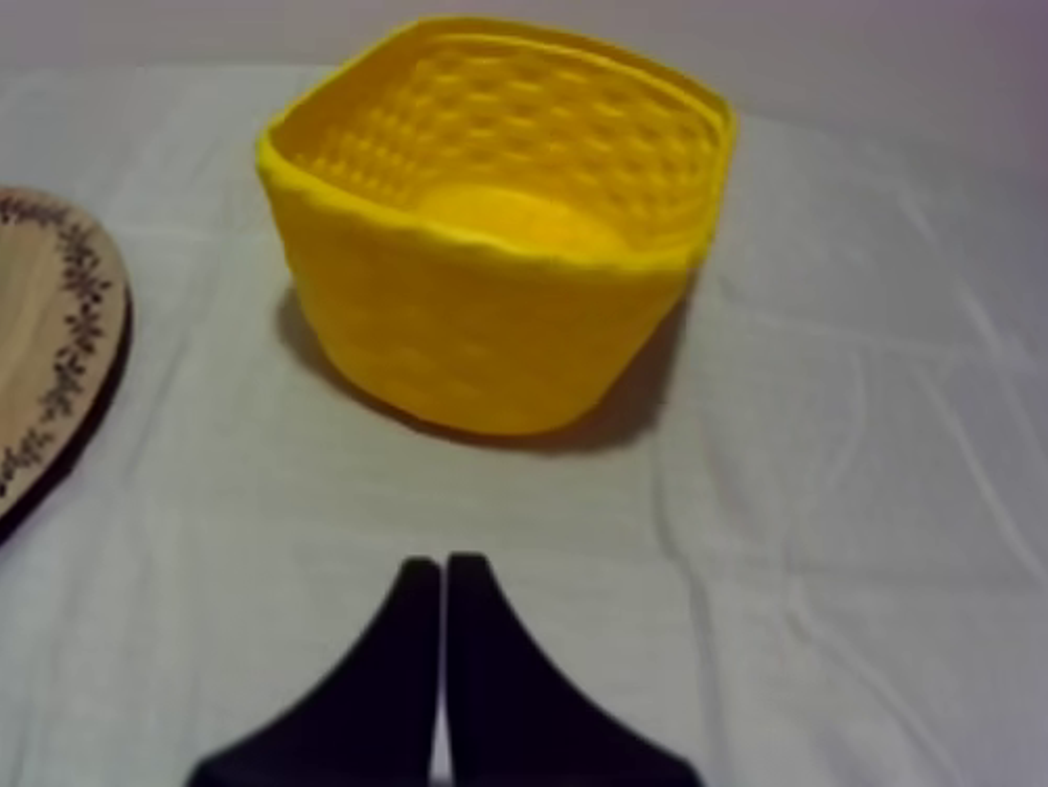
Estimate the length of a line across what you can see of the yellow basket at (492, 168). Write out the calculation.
Real size ≈ 16.2 cm
Edge pixels: (259, 167), (692, 275)
Size in the image = √((692 - 259)² + (275 - 167)²) = 446 px
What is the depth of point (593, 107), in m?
0.43
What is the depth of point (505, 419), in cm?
33.0
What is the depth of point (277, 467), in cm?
32.3
